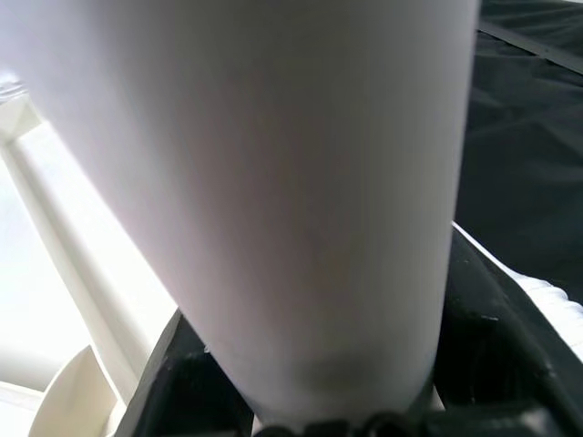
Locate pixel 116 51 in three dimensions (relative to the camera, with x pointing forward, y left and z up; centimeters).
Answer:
(4.0, 1.9, 1.8)

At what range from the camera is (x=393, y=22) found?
39mm

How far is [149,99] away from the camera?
0.137 ft

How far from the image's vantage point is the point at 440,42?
43 mm

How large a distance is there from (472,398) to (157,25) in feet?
0.232

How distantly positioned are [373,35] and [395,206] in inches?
0.84

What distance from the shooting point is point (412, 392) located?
0.061m

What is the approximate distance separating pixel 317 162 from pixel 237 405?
0.046 meters

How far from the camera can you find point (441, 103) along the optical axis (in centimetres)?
4.7

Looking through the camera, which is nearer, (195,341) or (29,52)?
(29,52)

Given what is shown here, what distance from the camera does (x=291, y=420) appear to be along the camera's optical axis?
0.062 m

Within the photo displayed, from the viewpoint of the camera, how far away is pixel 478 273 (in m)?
0.064

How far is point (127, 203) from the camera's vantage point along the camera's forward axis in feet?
0.170

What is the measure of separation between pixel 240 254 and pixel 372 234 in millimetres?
18

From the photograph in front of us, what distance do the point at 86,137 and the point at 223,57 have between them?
0.022 metres

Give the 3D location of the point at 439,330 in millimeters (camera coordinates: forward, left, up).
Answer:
(61, -24, -19)

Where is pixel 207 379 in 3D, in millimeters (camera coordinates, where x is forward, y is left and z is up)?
(60, 14, -27)

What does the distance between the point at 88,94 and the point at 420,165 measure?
42 millimetres

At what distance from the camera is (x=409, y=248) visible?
2.14 inches
